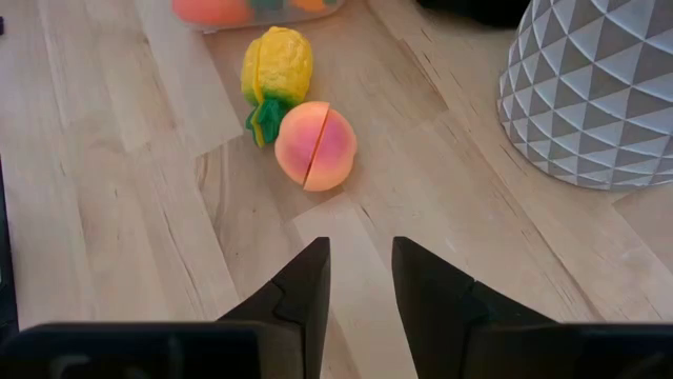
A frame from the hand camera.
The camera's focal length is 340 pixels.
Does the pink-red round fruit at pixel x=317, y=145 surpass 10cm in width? No
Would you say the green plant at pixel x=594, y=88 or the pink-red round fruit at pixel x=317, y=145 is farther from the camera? pink-red round fruit
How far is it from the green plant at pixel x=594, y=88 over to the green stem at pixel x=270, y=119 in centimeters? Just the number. 17.9
